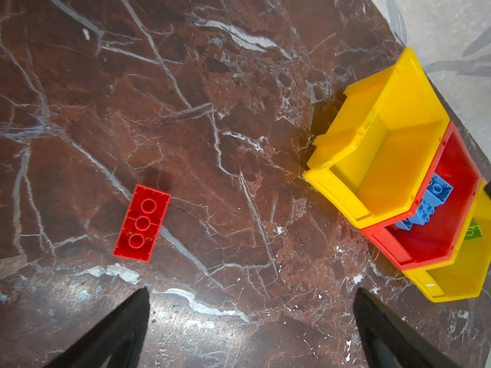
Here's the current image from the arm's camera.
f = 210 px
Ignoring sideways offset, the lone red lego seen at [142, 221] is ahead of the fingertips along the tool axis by 10.1cm.
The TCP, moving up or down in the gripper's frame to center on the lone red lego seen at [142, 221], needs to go 3.1cm down.
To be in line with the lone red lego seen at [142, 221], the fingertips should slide 10.1cm to the left.
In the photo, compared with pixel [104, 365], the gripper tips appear higher.
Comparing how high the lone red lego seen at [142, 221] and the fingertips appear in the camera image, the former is higher.
